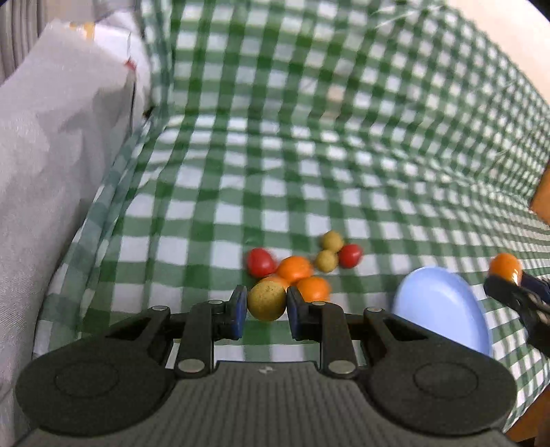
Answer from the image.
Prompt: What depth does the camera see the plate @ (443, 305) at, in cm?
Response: About 29.2 centimeters.

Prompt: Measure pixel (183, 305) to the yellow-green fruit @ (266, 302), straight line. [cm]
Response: approx 13.2 centimeters

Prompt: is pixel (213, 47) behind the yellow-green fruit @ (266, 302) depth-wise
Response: Yes.

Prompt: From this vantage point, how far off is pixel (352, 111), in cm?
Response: About 47.8 centimeters.

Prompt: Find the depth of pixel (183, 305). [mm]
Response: About 233 millimeters.

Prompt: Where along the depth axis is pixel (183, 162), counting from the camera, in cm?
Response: Roughly 34.9 centimeters.

